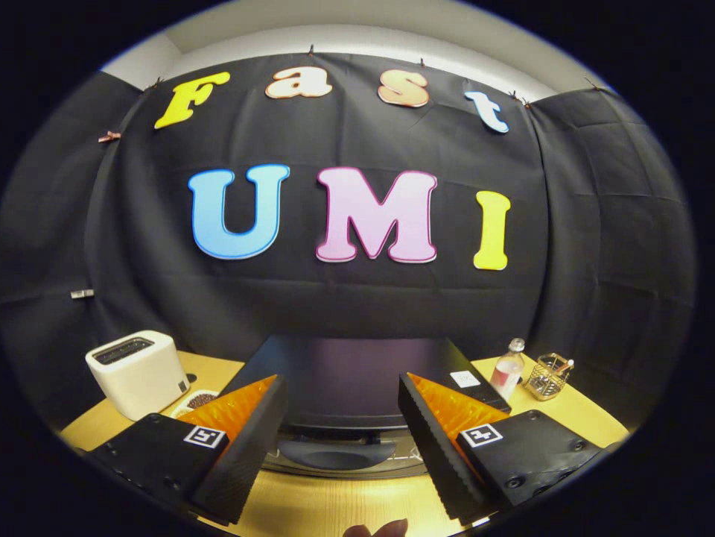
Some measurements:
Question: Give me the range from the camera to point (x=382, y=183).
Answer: Approximately 70.3 centimetres

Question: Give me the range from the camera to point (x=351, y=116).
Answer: Approximately 67.1 centimetres

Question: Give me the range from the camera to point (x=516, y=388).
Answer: Approximately 43.6 centimetres

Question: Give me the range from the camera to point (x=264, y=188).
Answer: Approximately 67.6 centimetres

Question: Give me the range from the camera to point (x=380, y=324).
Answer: Approximately 74.2 centimetres

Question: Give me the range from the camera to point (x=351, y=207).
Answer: Approximately 70.1 centimetres

